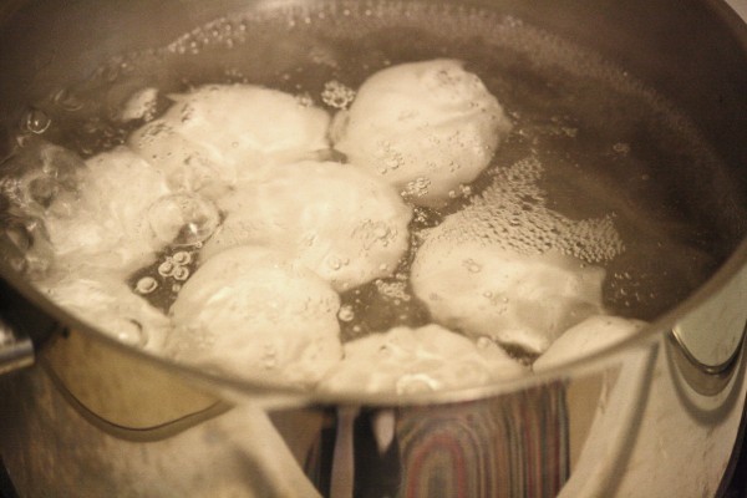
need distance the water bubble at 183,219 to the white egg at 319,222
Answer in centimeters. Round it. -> 4 centimeters
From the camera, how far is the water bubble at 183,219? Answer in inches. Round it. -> 14 inches
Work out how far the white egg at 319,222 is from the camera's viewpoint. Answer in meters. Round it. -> 0.35 meters
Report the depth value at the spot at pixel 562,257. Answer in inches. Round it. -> 14 inches
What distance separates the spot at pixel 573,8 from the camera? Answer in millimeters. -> 418 millimeters
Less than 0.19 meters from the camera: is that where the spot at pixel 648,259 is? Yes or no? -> no
